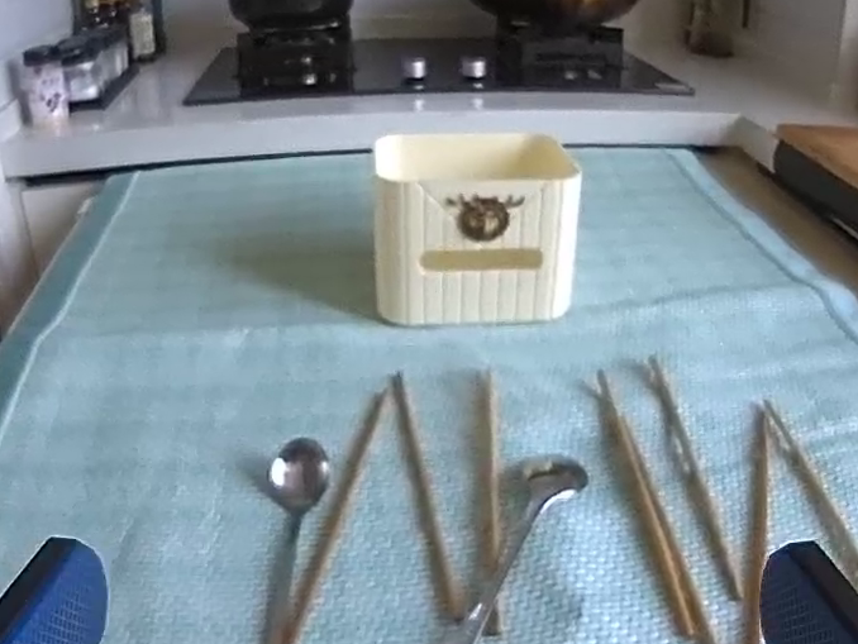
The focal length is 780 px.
The scene depth at the smaller spoon at (298, 477) is 46.5 centimetres.
The breadth of the cream utensil holder at (473, 214) is about 15.8 centimetres.
